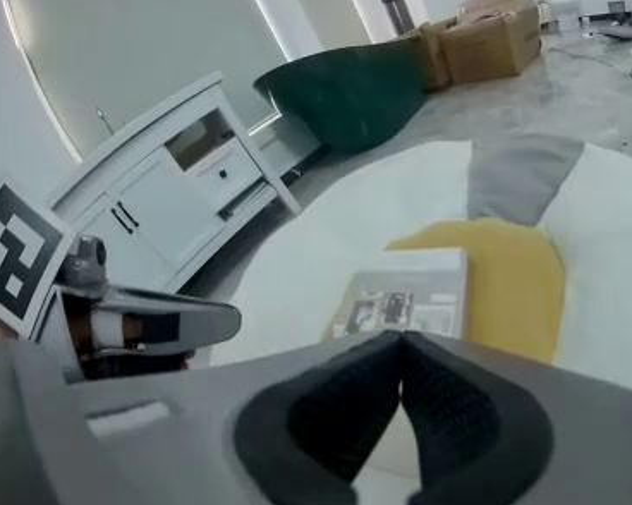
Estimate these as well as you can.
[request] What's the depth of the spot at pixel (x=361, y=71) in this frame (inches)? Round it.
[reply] approx. 45 inches
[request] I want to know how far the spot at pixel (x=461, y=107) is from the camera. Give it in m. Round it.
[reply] approx. 1.25 metres
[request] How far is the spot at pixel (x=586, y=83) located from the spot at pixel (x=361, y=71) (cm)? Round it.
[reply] approx. 126 centimetres
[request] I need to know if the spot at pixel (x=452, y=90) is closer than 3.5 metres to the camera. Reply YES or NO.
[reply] YES
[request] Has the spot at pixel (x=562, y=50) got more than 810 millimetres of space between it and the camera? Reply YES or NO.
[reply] YES
